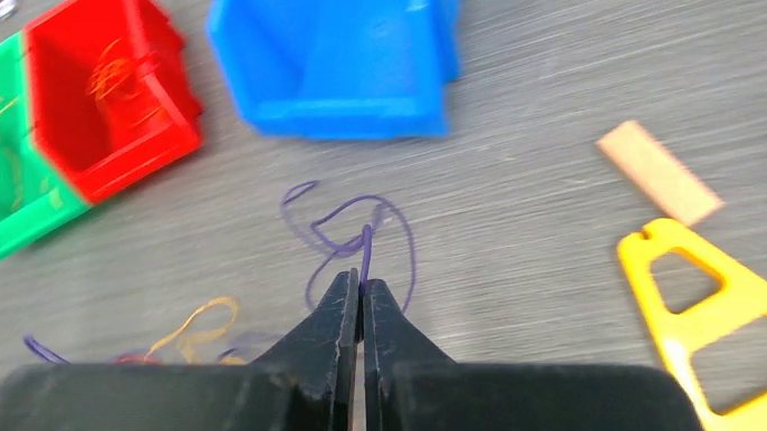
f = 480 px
Q: The small tan block near column 634, row 151 is the target. Which way does the red bin near column 115, row 106 have to move in the image to reach it, right or left?
A: right
Q: The red bin near column 115, row 106 is fixed. To meet it, should the small tan block near column 634, row 151 go farther from the camera or closer to the camera? Reply with one of those two words.
A: farther
Q: Is the small tan block near column 634, row 151 too wide for the jaws at an opening of 0.05 metres?
A: no
